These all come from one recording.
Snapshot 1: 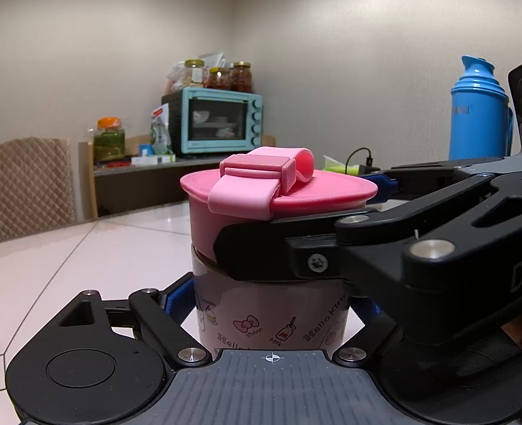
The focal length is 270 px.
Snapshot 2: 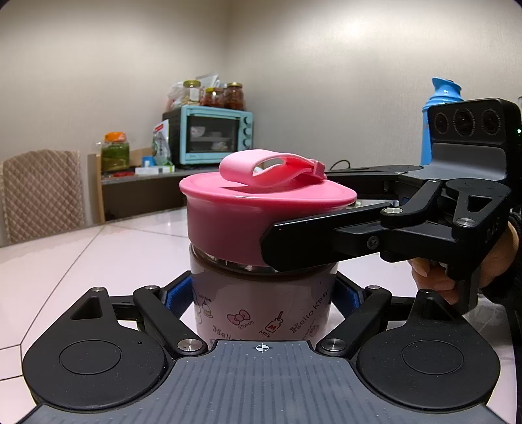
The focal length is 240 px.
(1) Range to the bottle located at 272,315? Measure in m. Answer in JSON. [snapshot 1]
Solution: {"value_m": 0.091}
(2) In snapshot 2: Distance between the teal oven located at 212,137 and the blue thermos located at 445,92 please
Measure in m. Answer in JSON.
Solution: {"value_m": 1.057}
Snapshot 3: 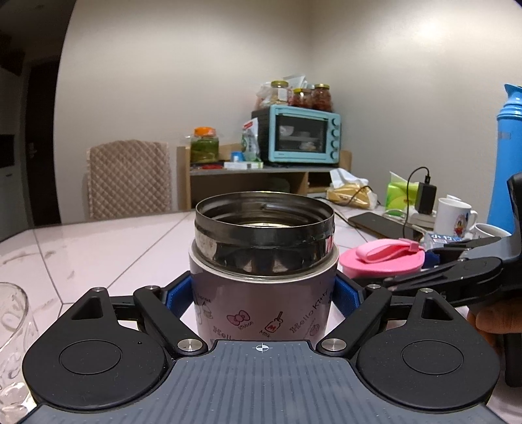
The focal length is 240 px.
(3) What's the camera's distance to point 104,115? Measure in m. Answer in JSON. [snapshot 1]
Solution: {"value_m": 1.028}
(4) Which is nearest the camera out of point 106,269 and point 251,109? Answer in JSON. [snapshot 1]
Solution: {"value": "point 106,269"}
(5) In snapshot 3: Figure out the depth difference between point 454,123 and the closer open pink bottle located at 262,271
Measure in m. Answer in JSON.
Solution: {"value_m": 0.587}
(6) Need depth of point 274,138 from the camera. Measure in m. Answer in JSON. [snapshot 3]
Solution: {"value_m": 1.131}
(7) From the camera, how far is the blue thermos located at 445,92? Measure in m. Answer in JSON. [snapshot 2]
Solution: {"value_m": 0.329}
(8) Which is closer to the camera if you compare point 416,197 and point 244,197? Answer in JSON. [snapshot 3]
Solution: {"value": "point 244,197"}
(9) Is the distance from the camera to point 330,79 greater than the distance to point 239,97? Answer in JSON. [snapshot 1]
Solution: {"value": false}
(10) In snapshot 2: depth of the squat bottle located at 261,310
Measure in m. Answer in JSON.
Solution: {"value_m": 0.093}
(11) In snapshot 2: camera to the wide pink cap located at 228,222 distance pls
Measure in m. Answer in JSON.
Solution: {"value_m": 0.087}
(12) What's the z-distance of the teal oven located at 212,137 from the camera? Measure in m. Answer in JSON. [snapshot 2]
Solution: {"value_m": 1.182}
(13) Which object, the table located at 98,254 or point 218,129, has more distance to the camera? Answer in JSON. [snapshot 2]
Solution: {"value": "point 218,129"}
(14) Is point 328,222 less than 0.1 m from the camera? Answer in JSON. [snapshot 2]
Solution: {"value": true}
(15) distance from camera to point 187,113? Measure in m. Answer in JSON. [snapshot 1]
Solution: {"value_m": 1.048}
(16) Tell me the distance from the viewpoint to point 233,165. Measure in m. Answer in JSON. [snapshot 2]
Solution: {"value_m": 0.107}
